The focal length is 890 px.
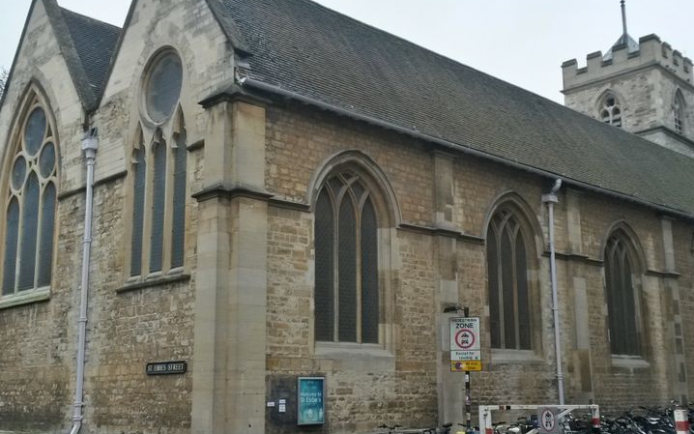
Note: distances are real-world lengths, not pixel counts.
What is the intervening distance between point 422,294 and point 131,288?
5592 mm

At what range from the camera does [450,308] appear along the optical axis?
695 inches

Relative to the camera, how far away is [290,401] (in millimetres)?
14763

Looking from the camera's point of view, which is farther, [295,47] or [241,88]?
[295,47]

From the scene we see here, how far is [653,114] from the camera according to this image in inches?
1514

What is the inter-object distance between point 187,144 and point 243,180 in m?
1.76

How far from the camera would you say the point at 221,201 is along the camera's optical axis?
14.5 m

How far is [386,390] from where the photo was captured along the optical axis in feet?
53.9

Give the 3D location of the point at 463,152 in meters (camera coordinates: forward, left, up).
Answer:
(19.00, -2.51, 1.40)

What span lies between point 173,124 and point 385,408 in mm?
6511

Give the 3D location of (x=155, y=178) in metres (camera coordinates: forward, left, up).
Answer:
(16.71, 3.60, 0.73)

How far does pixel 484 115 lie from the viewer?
22.7m

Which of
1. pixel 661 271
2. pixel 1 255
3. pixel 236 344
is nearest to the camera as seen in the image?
pixel 236 344

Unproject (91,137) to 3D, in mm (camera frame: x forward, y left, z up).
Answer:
(18344, 5268, 1638)

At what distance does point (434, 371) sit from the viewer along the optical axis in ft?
57.1

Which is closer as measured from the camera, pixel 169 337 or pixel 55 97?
pixel 169 337

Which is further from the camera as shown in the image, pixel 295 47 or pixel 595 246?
pixel 595 246

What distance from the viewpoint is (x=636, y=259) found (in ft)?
80.7

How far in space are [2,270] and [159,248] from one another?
6641 mm

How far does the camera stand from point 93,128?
61.1ft

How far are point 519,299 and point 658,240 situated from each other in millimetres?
7058

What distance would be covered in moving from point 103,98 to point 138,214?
299 centimetres

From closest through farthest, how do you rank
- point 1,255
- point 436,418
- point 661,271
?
1. point 436,418
2. point 1,255
3. point 661,271
